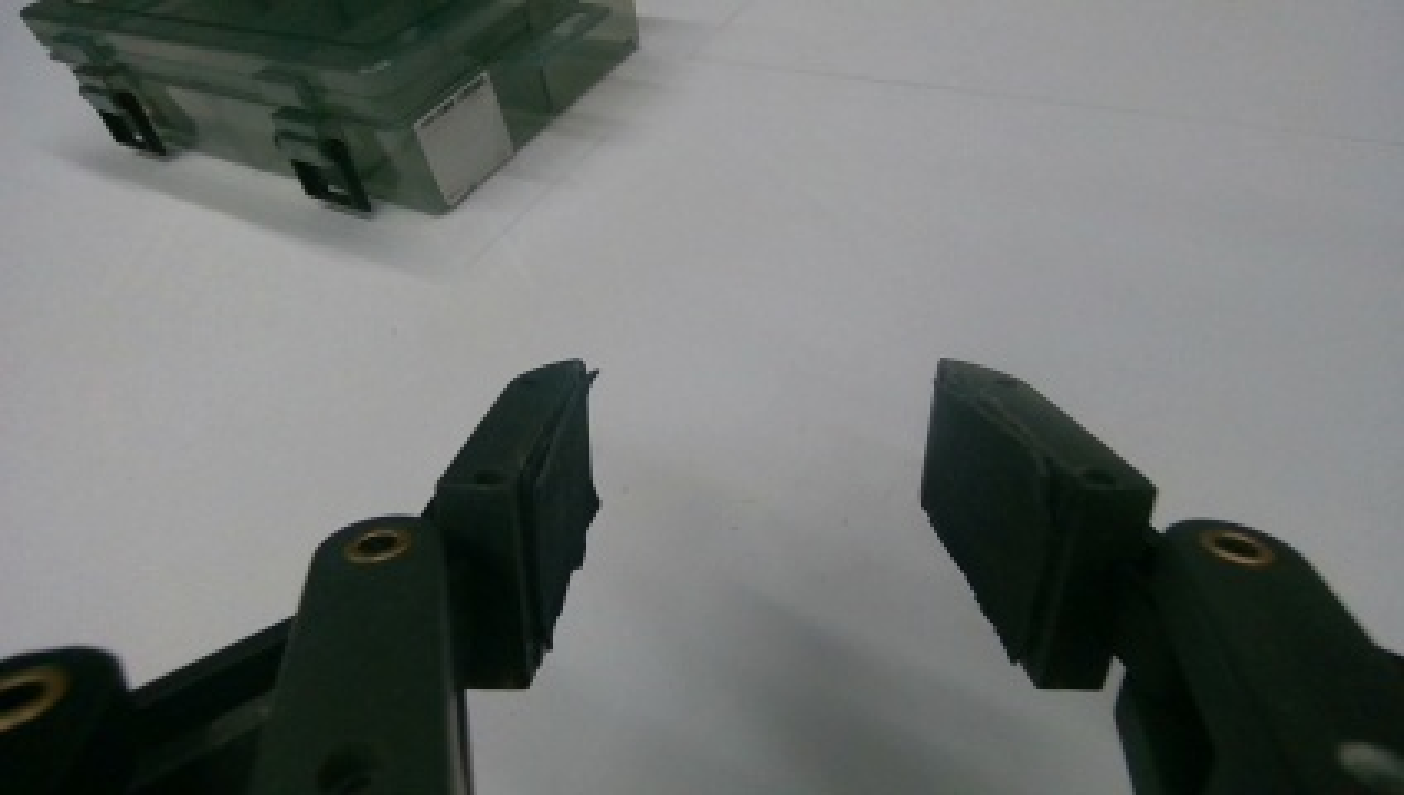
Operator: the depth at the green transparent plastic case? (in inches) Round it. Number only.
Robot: 8
